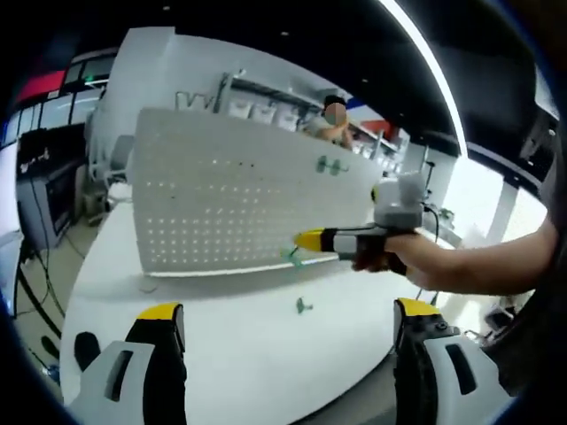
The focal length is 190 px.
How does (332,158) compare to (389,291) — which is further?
(389,291)

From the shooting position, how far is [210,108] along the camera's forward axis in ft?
7.155

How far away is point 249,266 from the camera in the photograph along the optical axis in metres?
0.491

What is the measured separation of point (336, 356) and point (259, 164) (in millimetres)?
434

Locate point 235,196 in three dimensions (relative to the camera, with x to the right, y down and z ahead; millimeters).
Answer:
(-107, -42, 384)

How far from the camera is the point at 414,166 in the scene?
4311mm

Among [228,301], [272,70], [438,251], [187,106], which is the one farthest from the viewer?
[272,70]

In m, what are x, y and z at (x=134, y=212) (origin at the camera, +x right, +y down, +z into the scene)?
(-0.301, -0.008, 0.283)

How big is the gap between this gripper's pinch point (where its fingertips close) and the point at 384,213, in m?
0.157

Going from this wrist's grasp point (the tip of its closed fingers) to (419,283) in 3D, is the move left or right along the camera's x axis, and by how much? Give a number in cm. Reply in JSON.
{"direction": "right", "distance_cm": 17.8}

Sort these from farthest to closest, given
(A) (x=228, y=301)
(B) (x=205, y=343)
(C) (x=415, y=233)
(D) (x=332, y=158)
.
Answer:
(D) (x=332, y=158) > (A) (x=228, y=301) > (B) (x=205, y=343) > (C) (x=415, y=233)

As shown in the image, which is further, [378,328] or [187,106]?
[187,106]

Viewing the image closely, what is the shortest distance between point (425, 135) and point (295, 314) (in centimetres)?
562.8

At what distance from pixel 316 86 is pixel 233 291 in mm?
3521

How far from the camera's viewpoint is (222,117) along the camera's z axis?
0.299m

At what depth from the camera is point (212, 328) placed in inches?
11.80

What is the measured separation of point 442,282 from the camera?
158mm

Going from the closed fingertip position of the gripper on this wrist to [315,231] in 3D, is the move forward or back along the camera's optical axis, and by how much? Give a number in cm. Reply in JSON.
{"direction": "forward", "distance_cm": 13.5}

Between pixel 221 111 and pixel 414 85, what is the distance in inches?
123.30

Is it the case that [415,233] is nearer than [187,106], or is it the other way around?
[415,233]

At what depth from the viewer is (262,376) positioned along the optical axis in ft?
0.764

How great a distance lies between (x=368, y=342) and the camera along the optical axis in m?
0.340

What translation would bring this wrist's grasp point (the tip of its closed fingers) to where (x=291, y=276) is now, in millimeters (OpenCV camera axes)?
(16, 123, 400)

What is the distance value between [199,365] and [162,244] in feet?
0.846

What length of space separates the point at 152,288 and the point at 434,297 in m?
0.952

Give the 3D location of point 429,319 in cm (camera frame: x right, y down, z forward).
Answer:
(7.4, 5.3, 6.6)

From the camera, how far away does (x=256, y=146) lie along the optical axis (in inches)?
14.10
